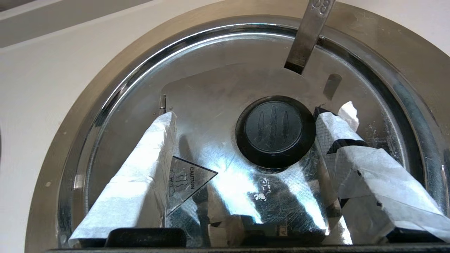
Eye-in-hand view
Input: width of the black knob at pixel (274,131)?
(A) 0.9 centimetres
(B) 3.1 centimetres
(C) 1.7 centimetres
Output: (B) 3.1 centimetres
